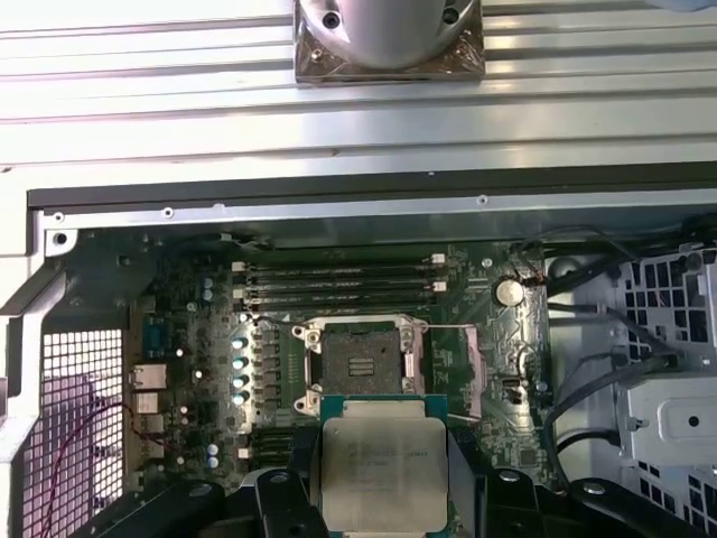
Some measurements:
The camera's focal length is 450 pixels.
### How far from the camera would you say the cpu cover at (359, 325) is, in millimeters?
335 mm

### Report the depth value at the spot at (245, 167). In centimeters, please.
37.4 cm

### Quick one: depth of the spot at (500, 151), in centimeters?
36.9 cm

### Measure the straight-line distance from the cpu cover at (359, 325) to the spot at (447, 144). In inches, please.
6.7 in

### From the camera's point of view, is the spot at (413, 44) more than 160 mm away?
Yep

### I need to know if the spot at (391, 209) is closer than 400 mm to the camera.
Yep

